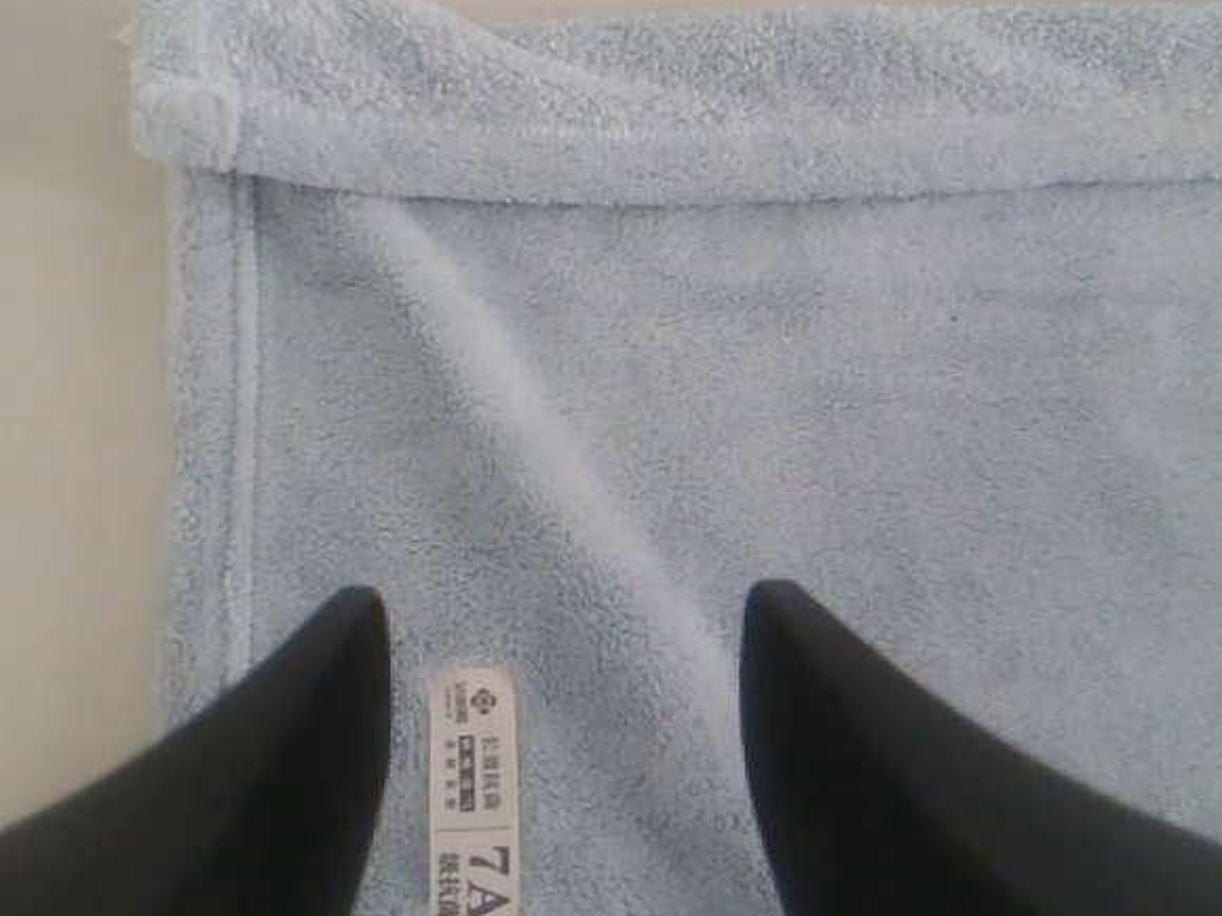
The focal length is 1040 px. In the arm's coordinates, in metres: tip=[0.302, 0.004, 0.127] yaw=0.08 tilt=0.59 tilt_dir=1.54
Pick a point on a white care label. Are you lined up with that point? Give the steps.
White care label: pixel (475, 803)
Spot straight below the gripper: (536, 686)
Error right in the picture ≈ -0.013 m
Error up in the picture ≈ -0.026 m
Picture right, in the arm's axes = (cos(yaw), sin(yaw)) = (cos(0.08), sin(0.08)) = (0.997, 0.080)
Picture up, in the arm's axes = (-sin(yaw), cos(yaw)) = (-0.080, 0.997)
Move = error right × picture right + error up × picture up = -0.013 × (0.997, 0.080) + (-0.026) × (-0.080, 0.997) = (-0.011, -0.027) m
Goal = tip + move = (0.302, 0.004) + (-0.011, -0.027) = (0.291, -0.023) m
Distance to move = √((-0.011)² + (-0.027)²) = 0.029 m
Lined up (within 0.02 m)? 0.029 ≥ 0.02, so no
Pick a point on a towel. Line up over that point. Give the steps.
Towel: pixel (786, 391)
Spot straight below the gripper: (536, 686)
Error right in the picture ≈ 0.064 m
Error up in the picture ≈ 0.074 m
Picture right, in the arm's axes = (cos(yaw), sin(yaw)) = (cos(0.08), sin(0.08)) = (0.997, 0.080)
Picture up, in the arm's axes = (-sin(yaw), cos(yaw)) = (-0.080, 0.997)
Move = error right × picture right + error up × picture up = 0.064 × (0.997, 0.080) + 0.074 × (-0.080, 0.997) = (0.058, 0.079) m
Goal = tip + move = (0.302, 0.004) + (0.058, 0.079) = (0.360, 0.083) m
Distance to move = √(0.058² + 0.079²) = 0.098 m
Already lined up (within 0.02 m)? 0.098 ≥ 0.02, so no
